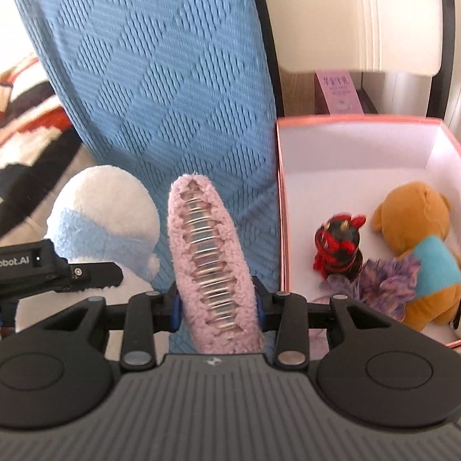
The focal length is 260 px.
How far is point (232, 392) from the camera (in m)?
0.05
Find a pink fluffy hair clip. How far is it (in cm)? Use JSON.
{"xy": [211, 269], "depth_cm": 11.2}
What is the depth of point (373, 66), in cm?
27.4
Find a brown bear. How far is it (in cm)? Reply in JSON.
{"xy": [424, 226], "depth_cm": 25.2}
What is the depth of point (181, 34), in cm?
25.9
